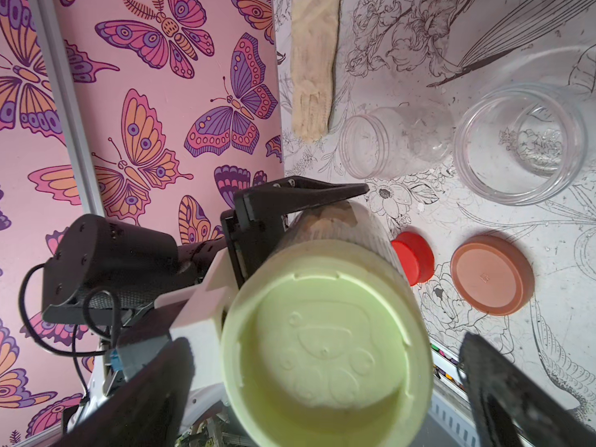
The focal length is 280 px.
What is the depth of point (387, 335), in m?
0.093
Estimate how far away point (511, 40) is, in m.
0.269
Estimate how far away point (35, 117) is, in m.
0.477
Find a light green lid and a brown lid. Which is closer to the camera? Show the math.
Light green lid: at (326, 352), depth ≈ 9.8 cm
Brown lid: at (492, 274), depth ≈ 30.7 cm
Depths: 9.8 < 30.7
Closer to the camera: light green lid
